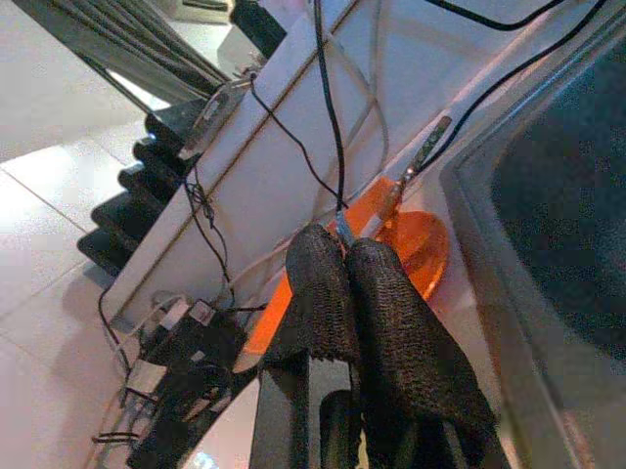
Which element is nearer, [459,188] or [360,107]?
[459,188]

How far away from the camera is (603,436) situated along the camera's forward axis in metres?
0.14

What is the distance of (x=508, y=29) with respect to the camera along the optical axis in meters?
0.36

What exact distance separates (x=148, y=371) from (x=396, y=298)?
605 mm

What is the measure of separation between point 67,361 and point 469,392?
0.75 m

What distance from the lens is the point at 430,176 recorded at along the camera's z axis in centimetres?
45.6

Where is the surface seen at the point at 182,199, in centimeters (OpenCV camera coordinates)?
(-19.2, -5.2, 56.6)

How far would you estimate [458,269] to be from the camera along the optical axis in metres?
0.28

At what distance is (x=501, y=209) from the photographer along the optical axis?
1.025 feet

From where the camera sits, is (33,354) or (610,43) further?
(33,354)

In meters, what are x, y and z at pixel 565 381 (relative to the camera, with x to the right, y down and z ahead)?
(0.102, 0.059, 0.160)

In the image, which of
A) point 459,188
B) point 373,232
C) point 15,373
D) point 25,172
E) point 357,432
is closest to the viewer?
point 357,432

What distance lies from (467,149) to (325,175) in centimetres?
18.0

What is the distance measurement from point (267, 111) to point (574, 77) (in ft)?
1.06

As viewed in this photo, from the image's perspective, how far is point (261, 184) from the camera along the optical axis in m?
0.55

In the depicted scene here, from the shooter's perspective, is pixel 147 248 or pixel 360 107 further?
pixel 147 248

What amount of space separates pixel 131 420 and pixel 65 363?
14.4 cm

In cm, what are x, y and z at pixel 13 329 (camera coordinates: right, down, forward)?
(-48.4, 14.9, 62.8)

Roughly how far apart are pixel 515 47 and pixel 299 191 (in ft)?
0.99

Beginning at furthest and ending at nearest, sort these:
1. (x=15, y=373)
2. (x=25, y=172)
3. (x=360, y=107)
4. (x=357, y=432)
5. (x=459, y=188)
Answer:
(x=25, y=172) > (x=15, y=373) > (x=360, y=107) > (x=459, y=188) > (x=357, y=432)

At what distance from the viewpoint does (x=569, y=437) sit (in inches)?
5.62

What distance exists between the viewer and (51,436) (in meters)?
0.59

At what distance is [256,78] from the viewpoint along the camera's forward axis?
1.562 ft
